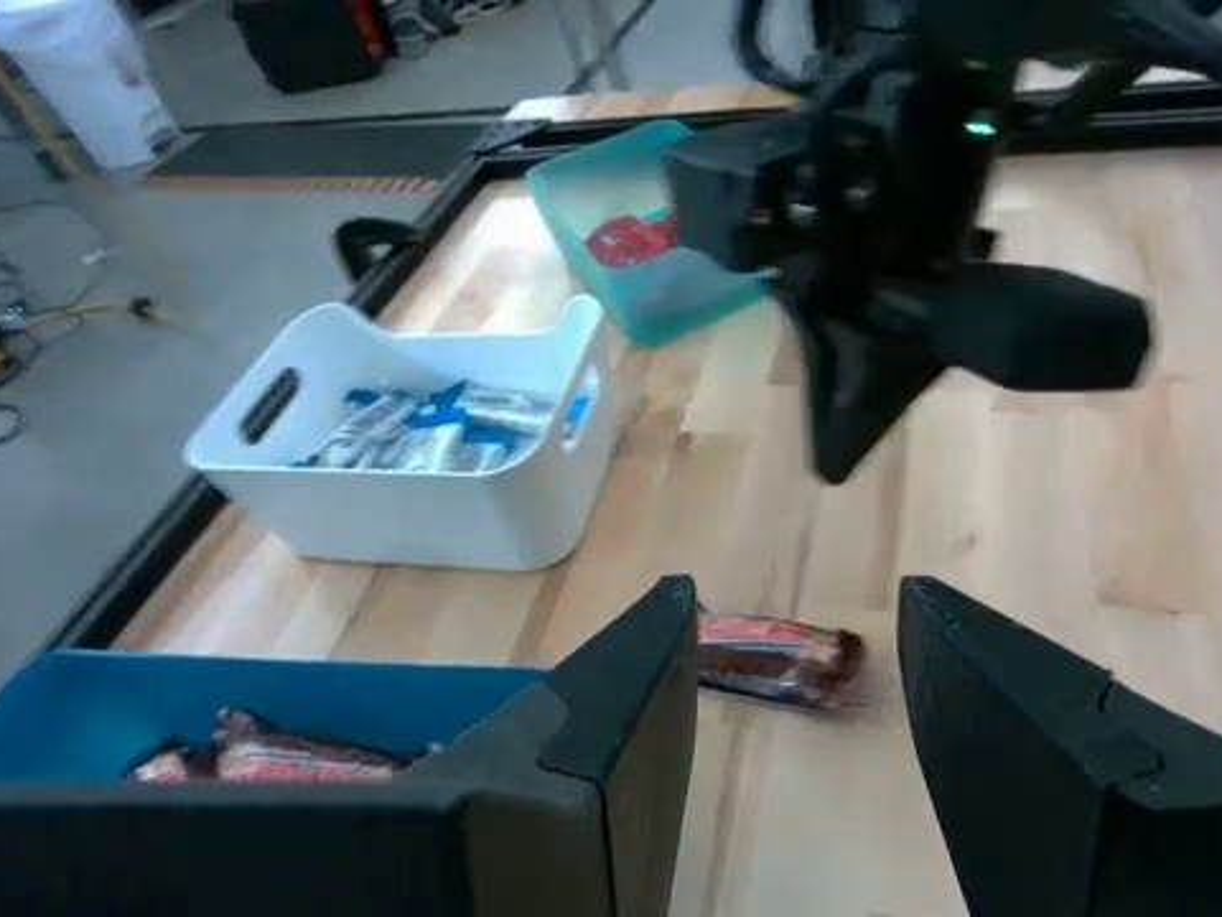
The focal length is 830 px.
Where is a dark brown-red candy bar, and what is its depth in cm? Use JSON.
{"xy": [765, 658], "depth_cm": 35.8}
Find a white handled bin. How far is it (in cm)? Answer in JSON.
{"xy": [500, 520], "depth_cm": 39.0}
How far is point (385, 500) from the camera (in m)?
0.391
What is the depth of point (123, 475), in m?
1.921
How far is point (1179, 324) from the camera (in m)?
0.480
